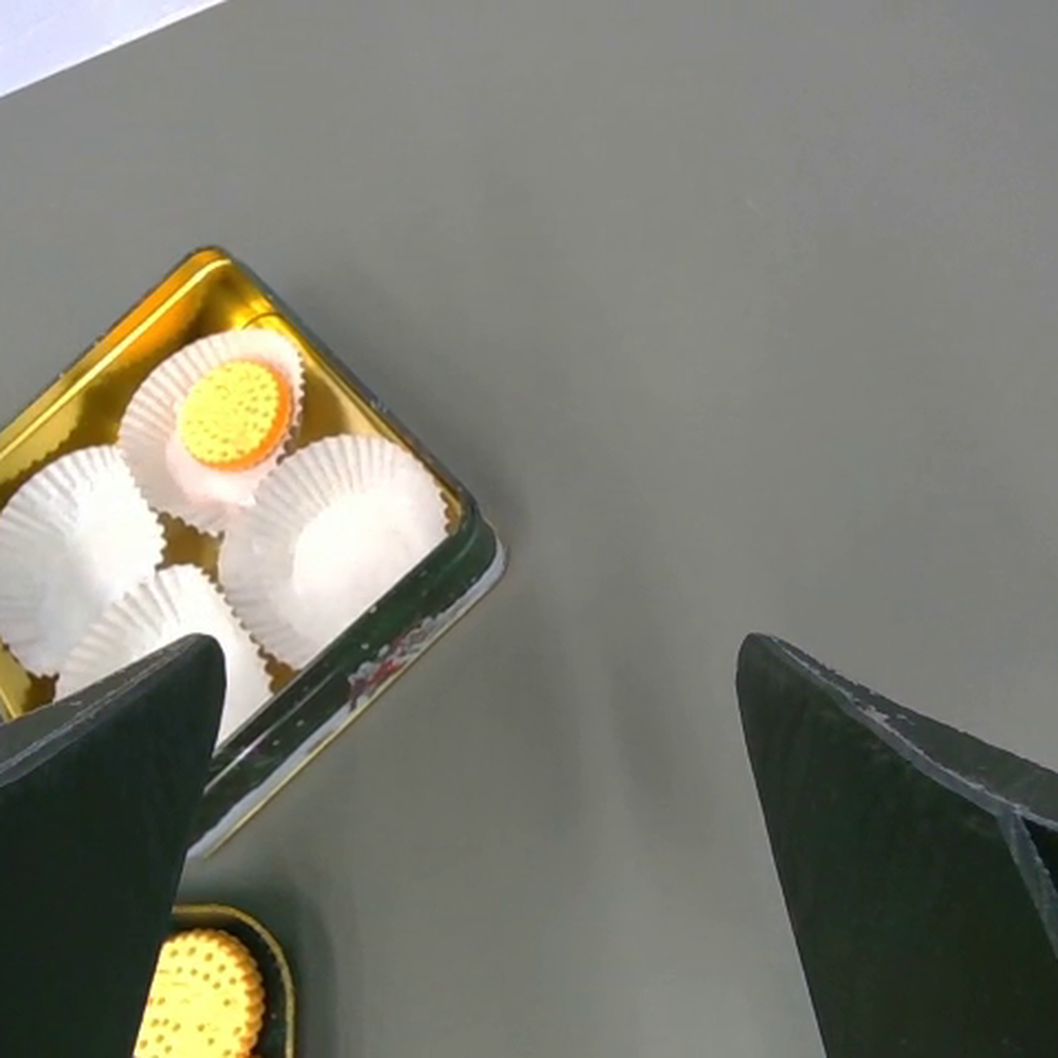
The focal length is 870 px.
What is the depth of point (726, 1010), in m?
0.26
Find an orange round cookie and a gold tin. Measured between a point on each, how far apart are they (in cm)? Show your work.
Orange round cookie: pixel (232, 413), depth: about 35.5 cm
Gold tin: pixel (208, 296), depth: about 35.6 cm
Gap across the image: about 5.0 cm
Depth gap = 35.6 - 35.5 = 0.1 cm
Distance = sqrt(gap across the image^2 + depth gap^2) = sqrt(5.0^2 + 0.1^2) = 5.0 cm
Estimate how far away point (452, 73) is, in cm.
40.8
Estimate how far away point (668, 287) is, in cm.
34.3
